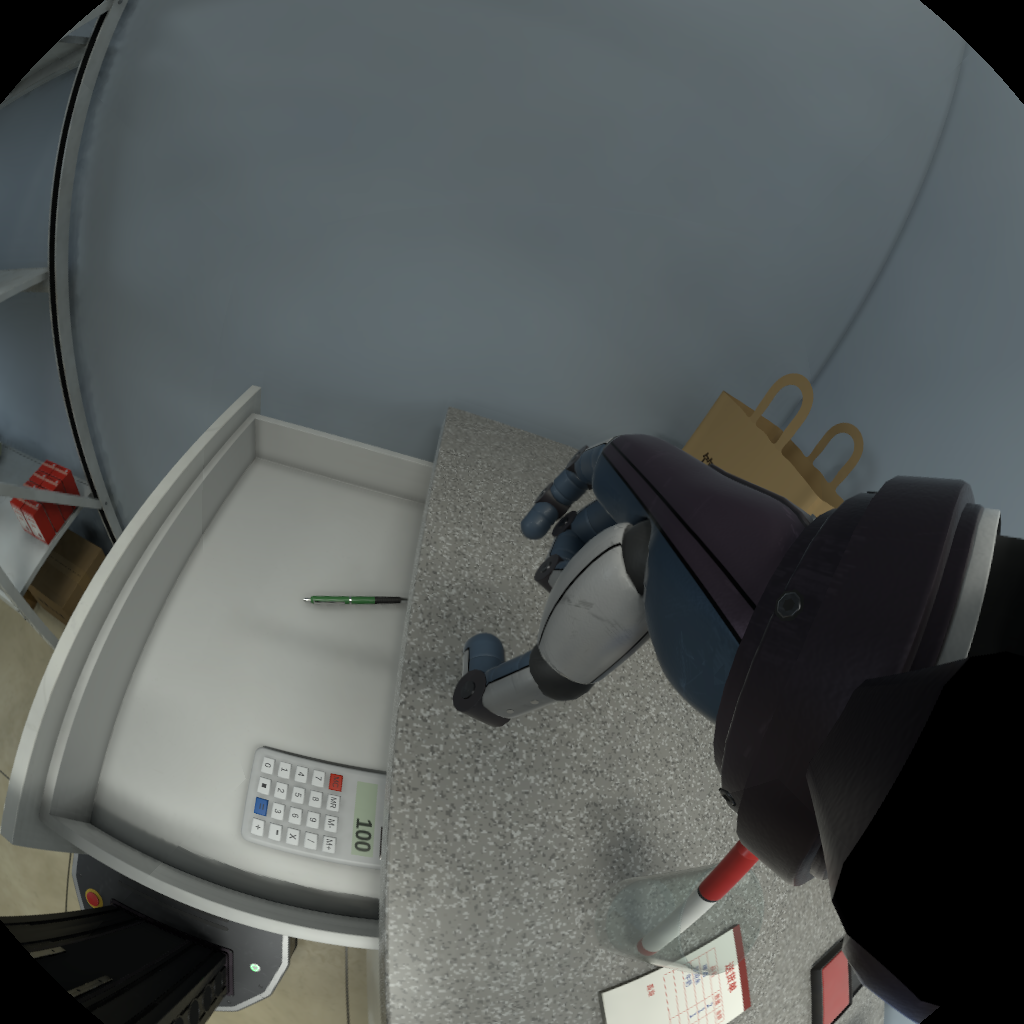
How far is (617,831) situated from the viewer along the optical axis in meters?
0.227

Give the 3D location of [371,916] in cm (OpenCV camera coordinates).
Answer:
(-12.8, 36.9, 20.6)

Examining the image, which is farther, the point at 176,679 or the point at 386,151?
the point at 386,151

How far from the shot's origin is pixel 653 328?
54.9cm

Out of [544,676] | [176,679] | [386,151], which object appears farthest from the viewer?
[386,151]

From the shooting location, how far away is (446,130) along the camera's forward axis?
0.341 meters

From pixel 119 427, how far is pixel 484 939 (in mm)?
1102

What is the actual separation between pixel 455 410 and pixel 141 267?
66.9 centimetres

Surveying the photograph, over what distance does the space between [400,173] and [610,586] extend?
1.924 ft

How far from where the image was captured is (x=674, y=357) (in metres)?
0.581

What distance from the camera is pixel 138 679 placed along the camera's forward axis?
257mm

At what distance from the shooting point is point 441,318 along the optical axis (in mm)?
534

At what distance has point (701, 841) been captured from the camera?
0.759 feet

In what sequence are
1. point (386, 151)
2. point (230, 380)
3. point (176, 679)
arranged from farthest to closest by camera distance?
point (230, 380) → point (386, 151) → point (176, 679)

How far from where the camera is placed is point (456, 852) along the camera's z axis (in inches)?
7.32

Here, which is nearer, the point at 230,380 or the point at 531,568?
the point at 531,568

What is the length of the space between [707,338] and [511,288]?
1.083ft

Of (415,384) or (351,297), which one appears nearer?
(351,297)

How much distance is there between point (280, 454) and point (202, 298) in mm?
324

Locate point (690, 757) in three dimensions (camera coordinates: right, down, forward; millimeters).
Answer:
(169, 233, 297)

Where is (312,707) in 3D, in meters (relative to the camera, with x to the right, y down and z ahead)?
(-0.209, 0.205, 0.342)

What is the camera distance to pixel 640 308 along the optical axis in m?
0.527

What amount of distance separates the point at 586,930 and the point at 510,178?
2.547ft
